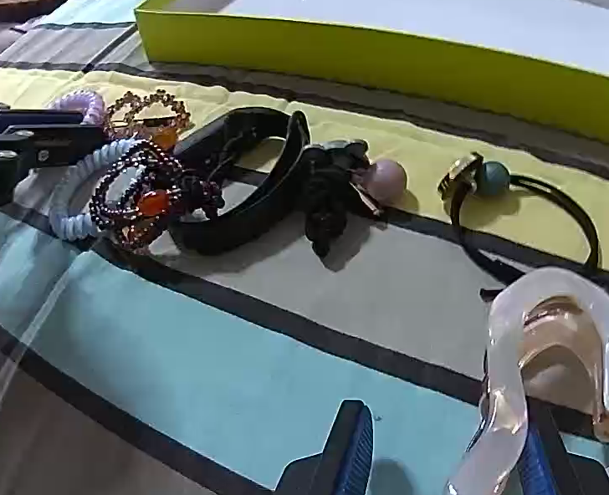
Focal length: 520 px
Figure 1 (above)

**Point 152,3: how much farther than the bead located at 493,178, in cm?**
about 10 cm

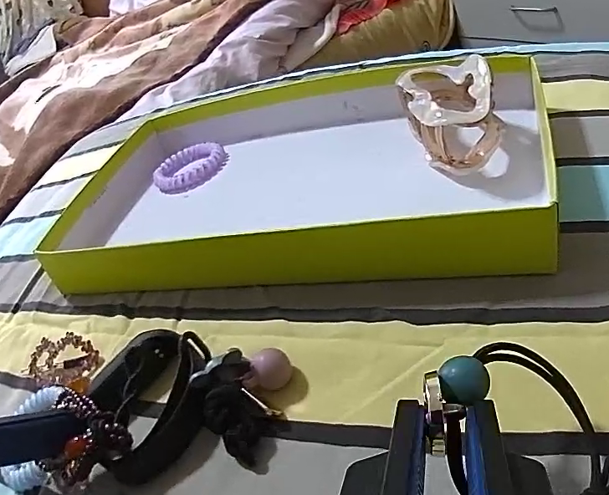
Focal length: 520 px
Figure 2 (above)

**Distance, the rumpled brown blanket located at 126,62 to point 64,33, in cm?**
about 113 cm

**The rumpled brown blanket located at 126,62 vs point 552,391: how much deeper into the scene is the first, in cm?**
about 92 cm

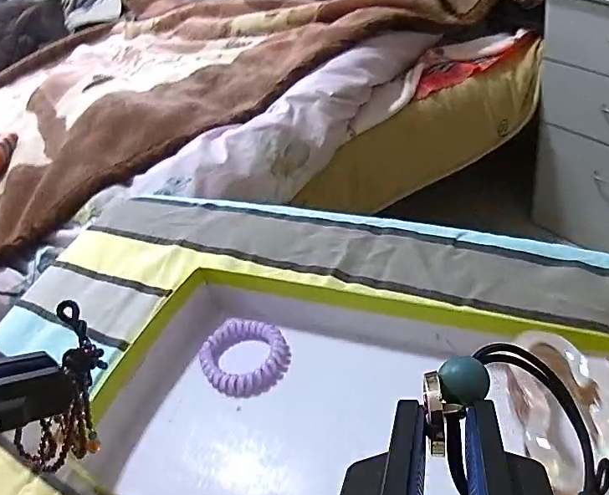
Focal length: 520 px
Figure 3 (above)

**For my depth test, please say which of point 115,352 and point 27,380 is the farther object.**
point 115,352

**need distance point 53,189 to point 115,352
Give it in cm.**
about 42 cm

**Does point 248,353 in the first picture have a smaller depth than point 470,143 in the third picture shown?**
yes

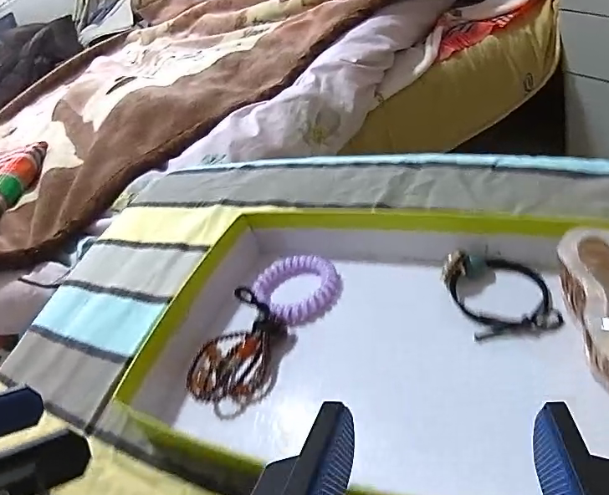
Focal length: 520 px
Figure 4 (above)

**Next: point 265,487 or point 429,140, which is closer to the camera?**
point 265,487

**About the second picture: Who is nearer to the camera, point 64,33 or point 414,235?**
point 414,235

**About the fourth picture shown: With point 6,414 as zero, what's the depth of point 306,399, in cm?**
about 6 cm

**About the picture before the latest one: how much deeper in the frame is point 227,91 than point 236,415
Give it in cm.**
about 59 cm

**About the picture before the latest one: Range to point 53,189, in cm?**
about 65 cm

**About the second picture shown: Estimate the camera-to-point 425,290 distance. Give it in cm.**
about 20 cm

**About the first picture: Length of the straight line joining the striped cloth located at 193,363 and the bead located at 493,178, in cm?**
about 12 cm

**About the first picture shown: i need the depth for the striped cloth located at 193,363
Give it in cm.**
about 16 cm

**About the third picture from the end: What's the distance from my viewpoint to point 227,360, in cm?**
about 18 cm

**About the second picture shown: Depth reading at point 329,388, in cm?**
about 18 cm

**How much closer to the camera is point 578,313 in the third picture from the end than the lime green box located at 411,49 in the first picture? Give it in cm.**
3 cm

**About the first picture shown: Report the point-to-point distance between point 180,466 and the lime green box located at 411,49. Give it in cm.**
about 17 cm

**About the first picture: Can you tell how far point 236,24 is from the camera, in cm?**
about 23 cm

